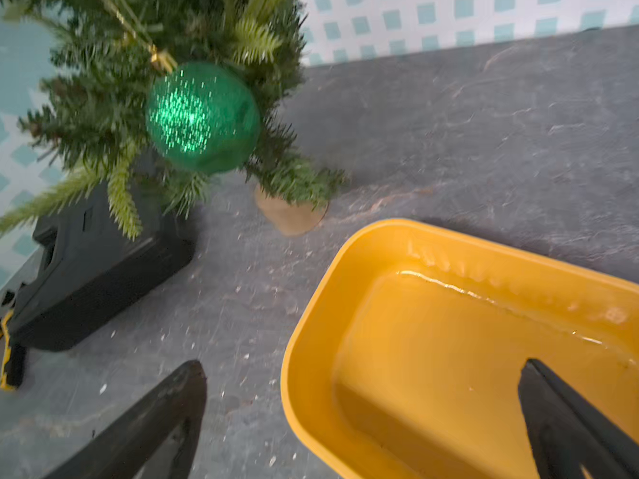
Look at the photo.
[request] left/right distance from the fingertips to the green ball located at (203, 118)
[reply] 0.090m left, approximately.
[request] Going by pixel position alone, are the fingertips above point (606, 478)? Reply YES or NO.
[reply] YES.
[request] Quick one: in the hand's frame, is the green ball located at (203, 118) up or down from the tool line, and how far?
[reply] It's 0.050m up in the gripper's frame.
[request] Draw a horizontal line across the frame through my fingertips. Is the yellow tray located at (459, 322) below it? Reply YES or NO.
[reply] NO.
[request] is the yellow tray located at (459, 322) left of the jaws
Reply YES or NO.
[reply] NO
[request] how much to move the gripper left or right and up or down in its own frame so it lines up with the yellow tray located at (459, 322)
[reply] It's 0.075m right and 0.120m down.
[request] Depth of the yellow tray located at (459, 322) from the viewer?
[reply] 0.274m, roughly.
